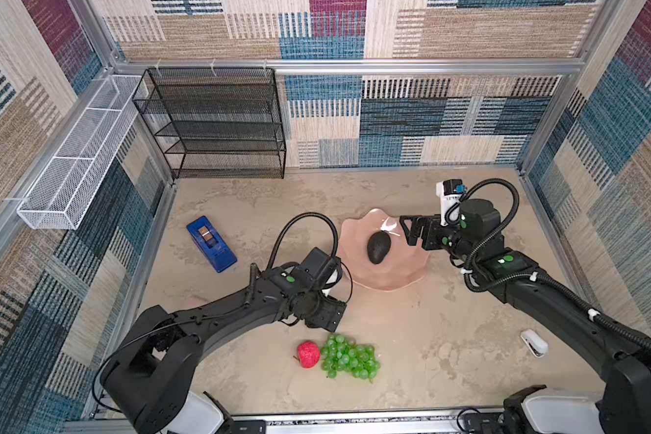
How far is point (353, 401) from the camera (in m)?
0.798
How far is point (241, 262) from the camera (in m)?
1.024
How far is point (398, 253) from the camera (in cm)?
101.0
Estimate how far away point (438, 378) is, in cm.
82.8
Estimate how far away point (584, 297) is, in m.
0.996
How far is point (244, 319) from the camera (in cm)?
53.9
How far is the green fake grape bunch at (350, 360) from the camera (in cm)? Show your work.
Physical span ≈ 13.1 cm
Edges: (321, 353), (379, 368)
Span in pixels = √((379 - 321)² + (368 - 353)²) = 60 px
Focal length ≈ 370 px
Distance from the camera = focal length × physical span / span in pixels = 370 × 13.1 / 60 = 80.8 cm
